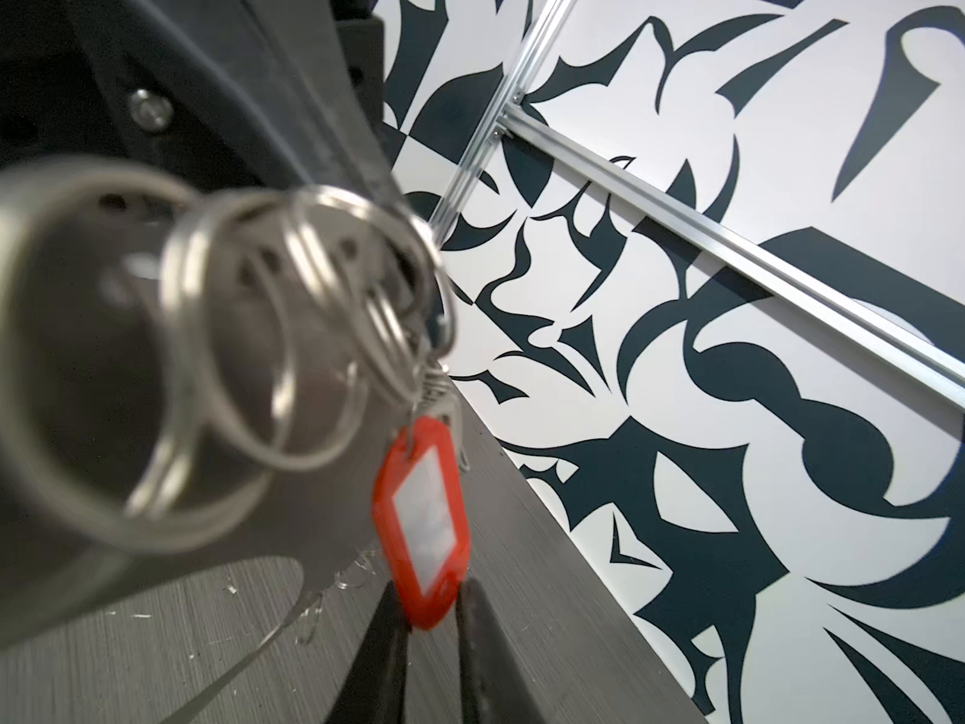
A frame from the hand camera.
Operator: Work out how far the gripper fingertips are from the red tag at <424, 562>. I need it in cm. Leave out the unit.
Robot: 1.5
